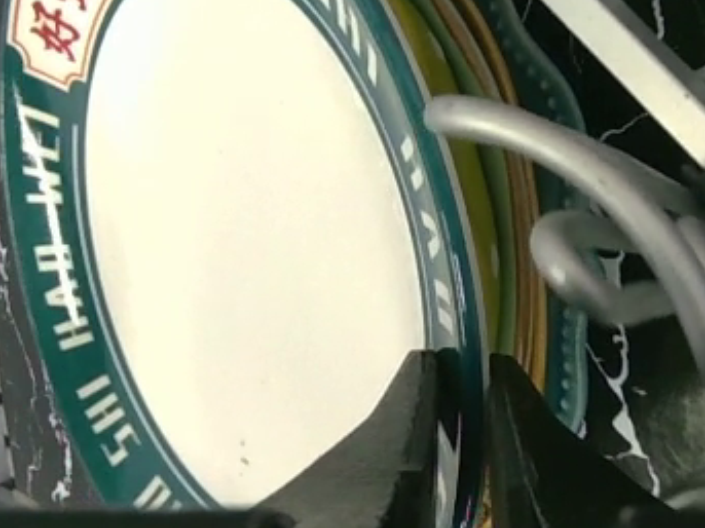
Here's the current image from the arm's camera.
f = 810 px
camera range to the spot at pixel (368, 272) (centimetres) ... 17.8
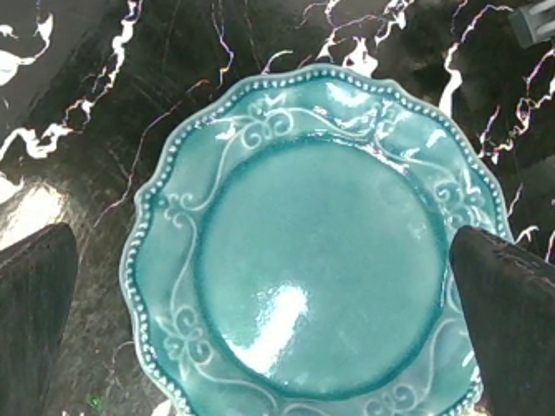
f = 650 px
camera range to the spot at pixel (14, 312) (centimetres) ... 11.3
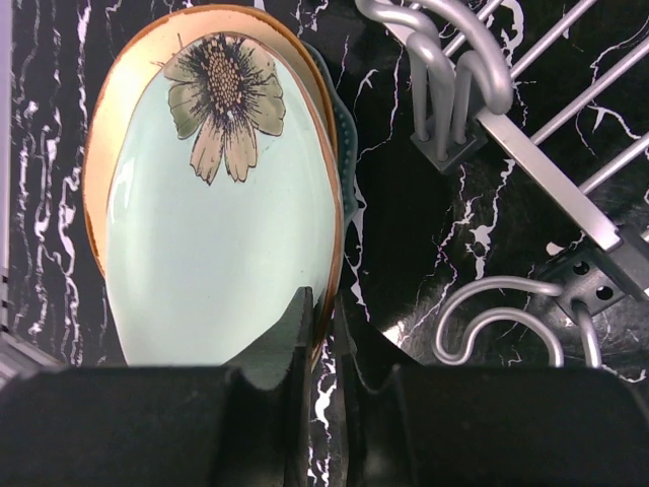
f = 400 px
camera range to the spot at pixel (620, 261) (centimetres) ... 10.7
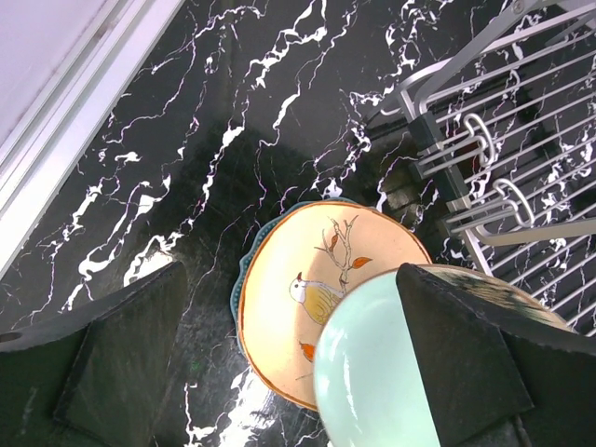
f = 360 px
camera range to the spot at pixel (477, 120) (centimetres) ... 29.6
